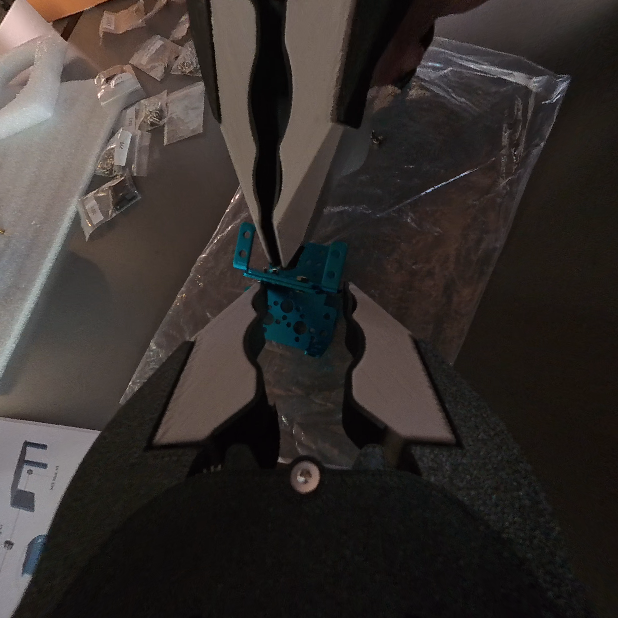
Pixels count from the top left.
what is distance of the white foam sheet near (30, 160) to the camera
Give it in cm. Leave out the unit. 26.2
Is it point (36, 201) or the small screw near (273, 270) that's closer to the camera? small screw near (273, 270)
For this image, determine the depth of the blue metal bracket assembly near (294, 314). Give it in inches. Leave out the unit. 5.7
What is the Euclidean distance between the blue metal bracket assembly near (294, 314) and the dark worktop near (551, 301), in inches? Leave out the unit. 5.2
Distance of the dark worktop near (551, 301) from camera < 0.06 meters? no
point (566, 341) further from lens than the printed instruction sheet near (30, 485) no
